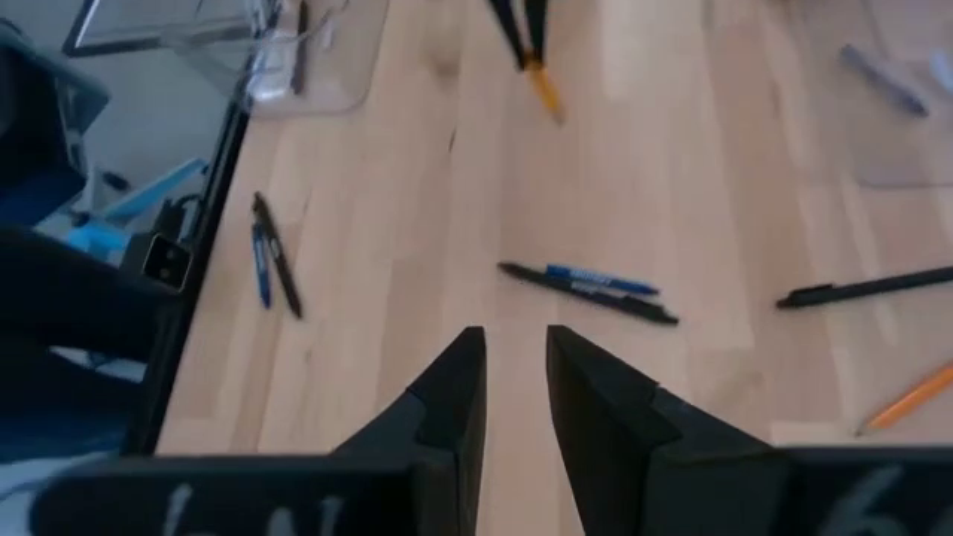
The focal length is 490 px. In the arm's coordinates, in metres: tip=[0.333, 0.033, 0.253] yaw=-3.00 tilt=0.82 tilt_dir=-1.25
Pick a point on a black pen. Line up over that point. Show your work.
Black pen: at (259, 207)
Going straight down, the gripper lands at: (562, 449)
Error right in the picture ≈ -0.272 m
Error up in the picture ≈ 0.221 m
Picture right, in the arm's axes = (cos(yaw), sin(yaw)) = (cos(-3.00), sin(-3.00)) = (-0.990, -0.141)
Picture up, in the arm's axes = (-sin(yaw), cos(yaw)) = (0.141, -0.990)
Move = error right × picture right + error up × picture up = -0.272 × (-0.990, -0.141) + 0.221 × (0.141, -0.990) = (0.300, -0.180) m
Target = tip + move = (0.333, 0.033) + (0.300, -0.180) = (0.633, -0.147) m
Distance to move = √(0.300² + (-0.180)²) = 0.350 m
Already lined up (within 0.02 m)? 0.350 ≥ 0.02, so no
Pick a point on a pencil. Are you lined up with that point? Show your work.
Pencil: at (882, 422)
Going straight down, the gripper lands at: (562, 449)
Error right in the picture ≈ 0.207 m
Error up in the picture ≈ 0.013 m
Picture right, in the arm's axes = (cos(yaw), sin(yaw)) = (cos(-3.00), sin(-3.00)) = (-0.990, -0.141)
Picture up, in the arm's axes = (-sin(yaw), cos(yaw)) = (0.141, -0.990)
Move = error right × picture right + error up × picture up = 0.207 × (-0.990, -0.141) + 0.013 × (0.141, -0.990) = (-0.203, -0.042) m
Target = tip + move = (0.333, 0.033) + (-0.203, -0.042) = (0.130, -0.009) m
Distance to move = √((-0.203)² + (-0.042)²) = 0.207 m
Lined up (within 0.02 m)? 0.207 ≥ 0.02, so no
